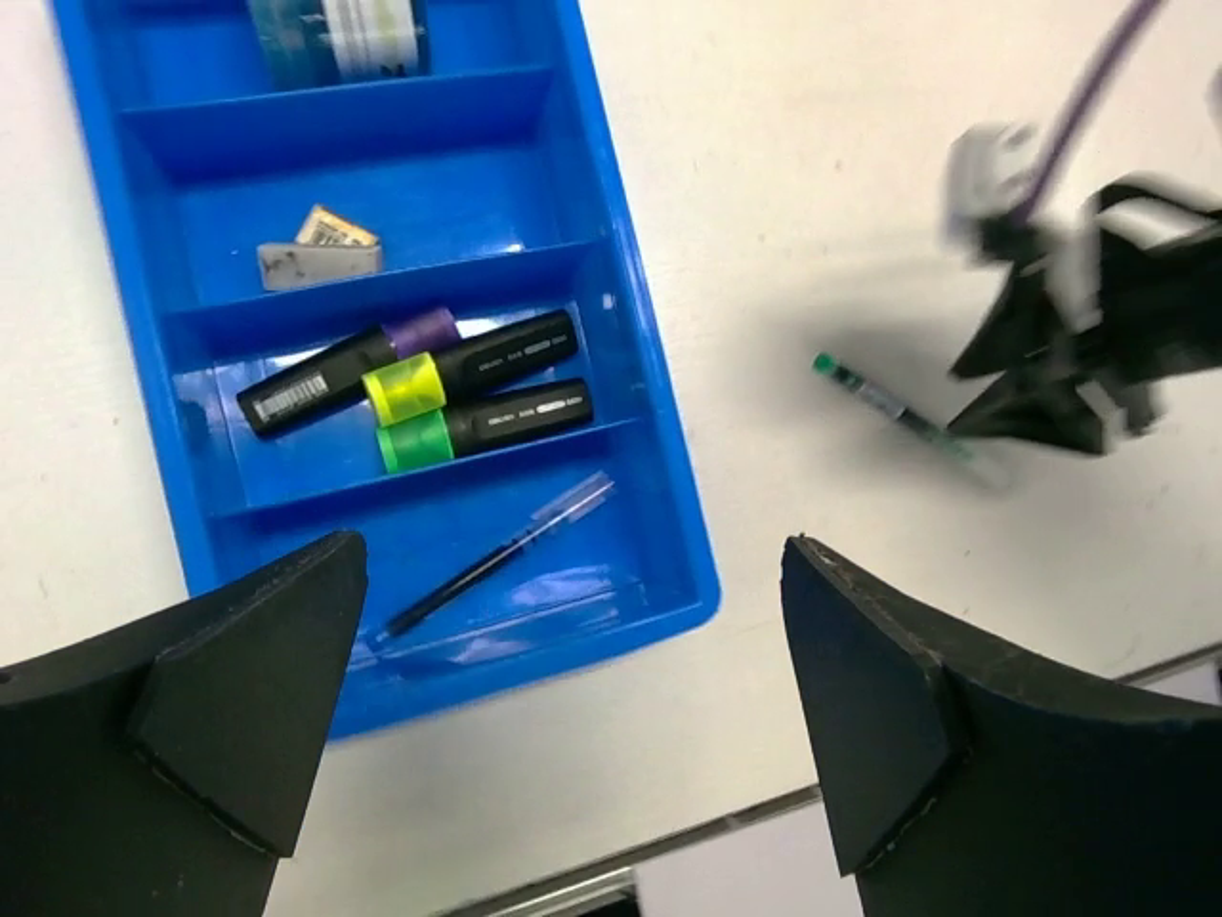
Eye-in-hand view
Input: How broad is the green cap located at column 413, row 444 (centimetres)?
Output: 3.1
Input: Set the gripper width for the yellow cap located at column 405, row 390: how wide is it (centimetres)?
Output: 3.2
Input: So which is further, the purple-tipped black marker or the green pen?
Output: green pen
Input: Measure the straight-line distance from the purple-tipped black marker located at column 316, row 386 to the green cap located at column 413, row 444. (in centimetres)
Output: 5.1
